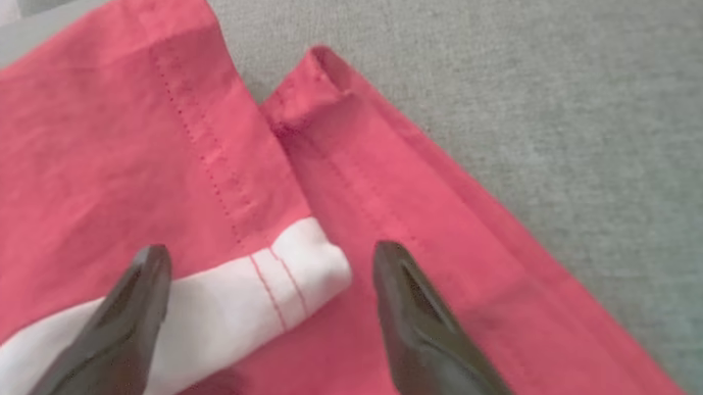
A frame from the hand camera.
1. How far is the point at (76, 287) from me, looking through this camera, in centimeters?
9.6
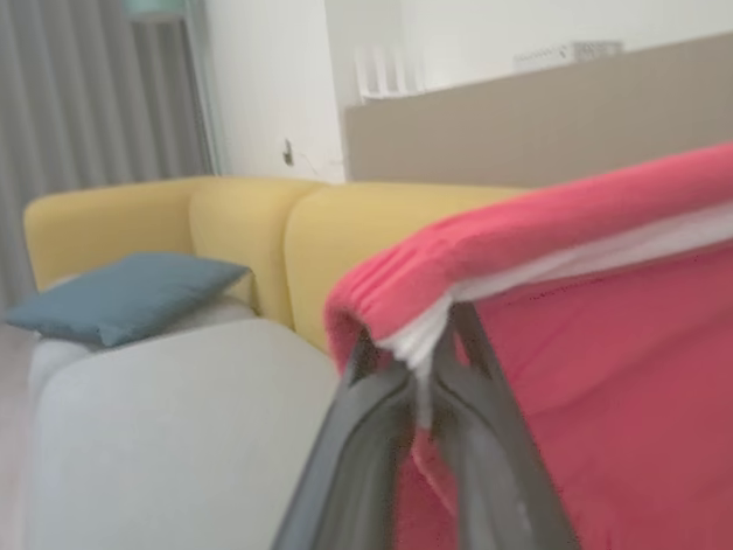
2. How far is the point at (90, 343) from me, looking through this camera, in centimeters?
148.9
